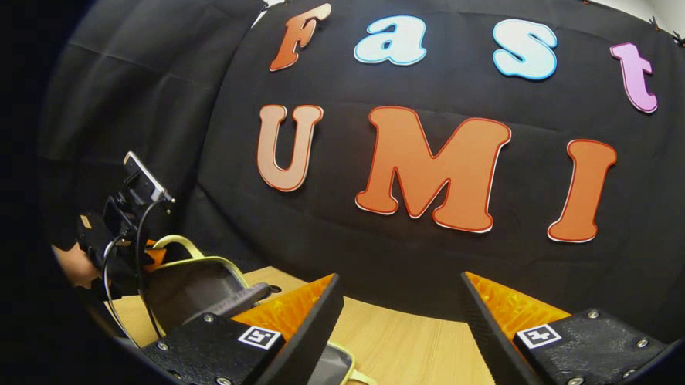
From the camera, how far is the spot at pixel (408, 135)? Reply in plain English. Depth: 23.2 inches.
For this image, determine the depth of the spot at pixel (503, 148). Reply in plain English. 18.6 inches, roughly.
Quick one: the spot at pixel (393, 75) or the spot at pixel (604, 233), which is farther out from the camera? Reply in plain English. That would be the spot at pixel (393, 75).
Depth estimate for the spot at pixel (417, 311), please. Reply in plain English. Somewhere near 24.9 inches.
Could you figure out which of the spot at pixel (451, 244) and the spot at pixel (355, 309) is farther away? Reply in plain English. The spot at pixel (355, 309) is further away.
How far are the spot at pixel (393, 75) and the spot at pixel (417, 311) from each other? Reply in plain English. 29.6 inches or so.
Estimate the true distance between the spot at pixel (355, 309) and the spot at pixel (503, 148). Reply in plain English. I'd say 26.6 inches.
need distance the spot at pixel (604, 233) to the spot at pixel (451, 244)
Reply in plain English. roughly 15.8 inches
